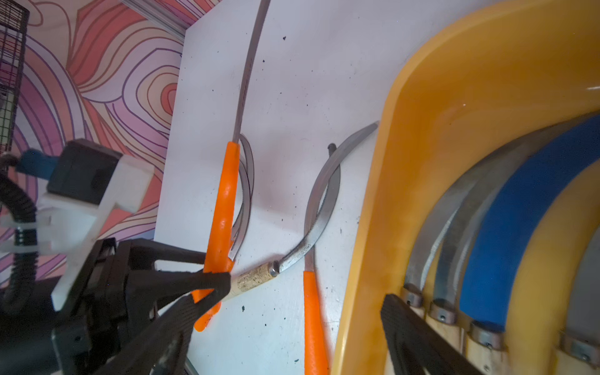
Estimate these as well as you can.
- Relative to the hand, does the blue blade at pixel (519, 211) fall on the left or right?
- Right.
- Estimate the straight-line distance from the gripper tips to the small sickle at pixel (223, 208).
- Looks like 12.2 cm.
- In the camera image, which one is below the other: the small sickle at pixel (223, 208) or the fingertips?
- In the camera image, the fingertips are below the small sickle at pixel (223, 208).
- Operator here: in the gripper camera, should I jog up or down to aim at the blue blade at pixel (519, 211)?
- Move up in the image.
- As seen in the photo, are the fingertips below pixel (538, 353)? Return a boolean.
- False.
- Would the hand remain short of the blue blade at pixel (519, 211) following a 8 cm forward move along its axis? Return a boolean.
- False
